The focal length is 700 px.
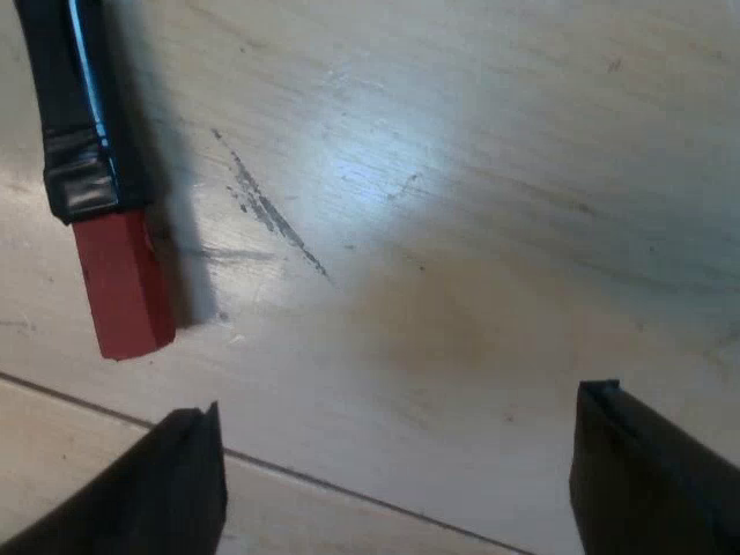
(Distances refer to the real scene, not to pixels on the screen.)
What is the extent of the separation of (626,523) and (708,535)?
0.022 m

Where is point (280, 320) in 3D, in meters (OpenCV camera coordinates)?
(-0.036, 0.011, 0.251)

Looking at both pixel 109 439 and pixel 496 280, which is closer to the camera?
pixel 496 280

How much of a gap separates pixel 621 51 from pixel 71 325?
0.211 metres

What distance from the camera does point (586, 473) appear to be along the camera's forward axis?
0.362 ft

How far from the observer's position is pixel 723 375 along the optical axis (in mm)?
235

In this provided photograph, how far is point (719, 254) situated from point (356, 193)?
0.389 feet

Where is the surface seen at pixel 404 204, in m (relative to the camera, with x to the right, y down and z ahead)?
(0.008, -0.029, 0.237)

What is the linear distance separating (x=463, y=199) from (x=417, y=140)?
0.024m

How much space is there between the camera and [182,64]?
0.775ft

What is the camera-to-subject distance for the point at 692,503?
79 millimetres

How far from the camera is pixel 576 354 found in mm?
240

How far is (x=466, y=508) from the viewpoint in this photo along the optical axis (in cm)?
25.8

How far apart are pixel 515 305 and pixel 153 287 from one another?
120 millimetres

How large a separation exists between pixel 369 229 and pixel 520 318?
0.060 metres

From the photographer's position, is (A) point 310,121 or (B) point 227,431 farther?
(B) point 227,431

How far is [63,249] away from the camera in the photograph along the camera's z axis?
257 millimetres

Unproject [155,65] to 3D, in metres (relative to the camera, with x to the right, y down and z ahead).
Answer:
(-0.075, -0.075, 0.238)

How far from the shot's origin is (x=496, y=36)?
222mm

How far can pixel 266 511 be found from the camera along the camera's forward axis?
269 millimetres
